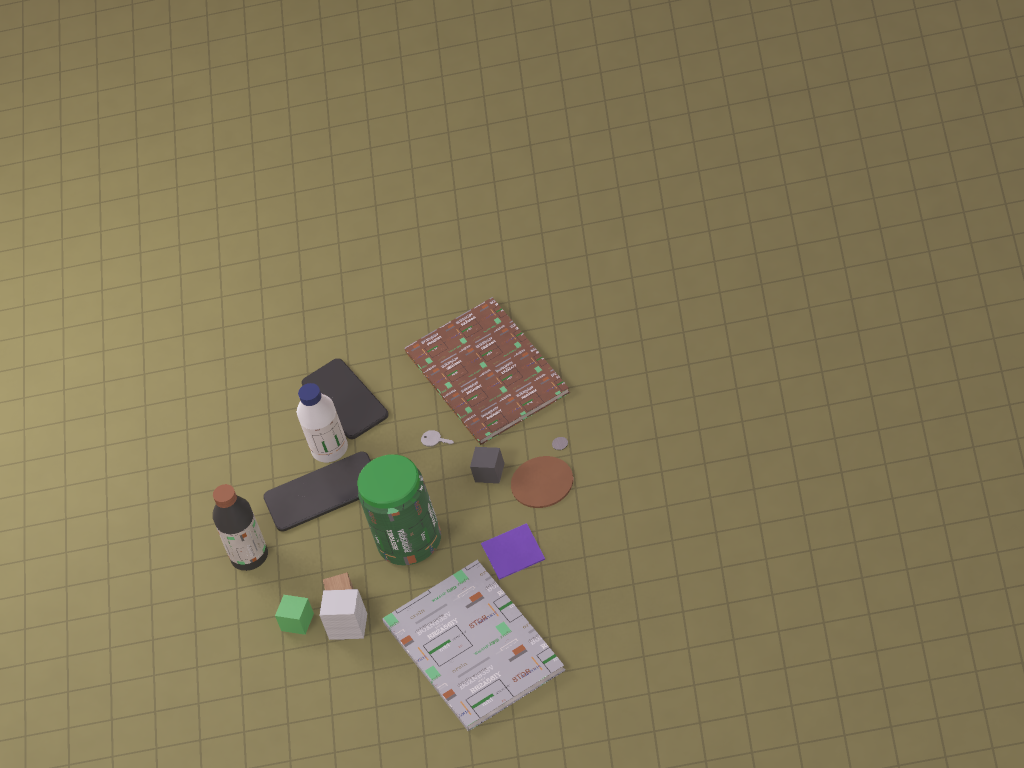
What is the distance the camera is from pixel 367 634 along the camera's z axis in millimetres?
4810

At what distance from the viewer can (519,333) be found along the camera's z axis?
5.082m

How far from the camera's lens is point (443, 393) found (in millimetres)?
5039

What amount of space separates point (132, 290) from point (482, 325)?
0.553m

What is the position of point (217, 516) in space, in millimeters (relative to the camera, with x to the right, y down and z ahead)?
(-397, 178, 4846)

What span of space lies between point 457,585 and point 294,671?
24.6cm

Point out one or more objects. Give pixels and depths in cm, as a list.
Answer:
- coaster [542, 482]: 491.2 cm

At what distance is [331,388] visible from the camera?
508.7 centimetres

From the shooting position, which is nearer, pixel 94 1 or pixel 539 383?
pixel 539 383

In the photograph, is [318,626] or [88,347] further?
[88,347]

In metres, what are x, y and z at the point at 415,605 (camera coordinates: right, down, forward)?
(-0.129, 0.296, 4.810)

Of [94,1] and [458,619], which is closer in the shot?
[458,619]

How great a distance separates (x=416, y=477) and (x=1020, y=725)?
86.4cm

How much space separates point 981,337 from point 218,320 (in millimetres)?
1109

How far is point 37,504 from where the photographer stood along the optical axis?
16.620 feet

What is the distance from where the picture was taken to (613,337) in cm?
505.8

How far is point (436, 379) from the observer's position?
199.11 inches

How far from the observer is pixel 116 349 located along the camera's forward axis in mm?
5225
